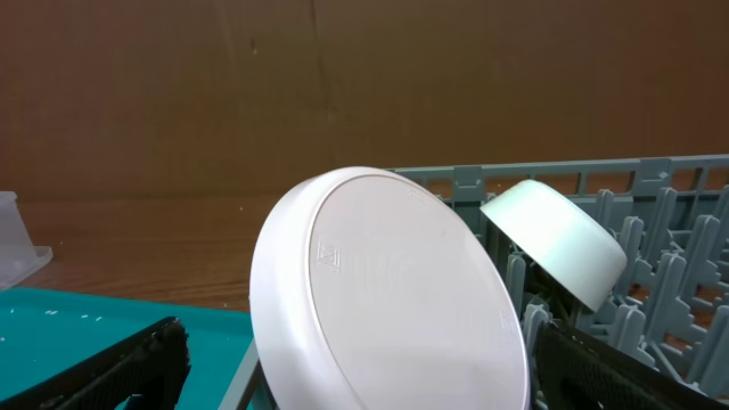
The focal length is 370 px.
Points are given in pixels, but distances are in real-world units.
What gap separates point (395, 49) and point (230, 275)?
0.389 m

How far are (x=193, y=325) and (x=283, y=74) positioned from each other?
389 mm

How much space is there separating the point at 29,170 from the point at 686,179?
3.491ft

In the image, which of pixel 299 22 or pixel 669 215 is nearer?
pixel 669 215

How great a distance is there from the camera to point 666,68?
0.515 metres

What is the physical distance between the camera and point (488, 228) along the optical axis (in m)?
0.305

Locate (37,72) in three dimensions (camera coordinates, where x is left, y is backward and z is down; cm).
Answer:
(56.0, -63.3, -22.6)

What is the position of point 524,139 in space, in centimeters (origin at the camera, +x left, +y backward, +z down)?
(-25.6, -57.7, -10.0)

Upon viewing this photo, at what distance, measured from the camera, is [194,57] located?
0.583m

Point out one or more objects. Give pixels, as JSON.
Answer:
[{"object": "plate", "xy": [399, 297]}]

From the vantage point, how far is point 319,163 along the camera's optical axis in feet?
2.087

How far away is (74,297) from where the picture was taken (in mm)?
410

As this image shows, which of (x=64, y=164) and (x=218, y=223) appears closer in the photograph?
(x=218, y=223)

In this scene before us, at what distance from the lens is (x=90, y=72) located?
24.33 inches

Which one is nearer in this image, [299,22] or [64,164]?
[299,22]

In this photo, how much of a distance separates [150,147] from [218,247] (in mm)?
289

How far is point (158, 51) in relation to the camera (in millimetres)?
587

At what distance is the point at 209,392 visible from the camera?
29.5 cm
